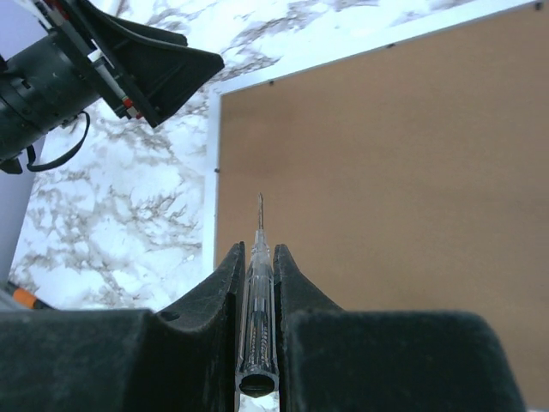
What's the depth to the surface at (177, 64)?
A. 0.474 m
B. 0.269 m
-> B
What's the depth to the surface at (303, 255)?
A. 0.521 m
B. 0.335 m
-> B
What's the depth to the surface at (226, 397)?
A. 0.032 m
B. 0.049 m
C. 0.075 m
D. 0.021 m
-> C
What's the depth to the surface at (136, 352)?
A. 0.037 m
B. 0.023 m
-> A
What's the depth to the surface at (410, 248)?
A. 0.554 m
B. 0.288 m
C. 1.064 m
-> B
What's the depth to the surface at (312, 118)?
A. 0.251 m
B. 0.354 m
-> B
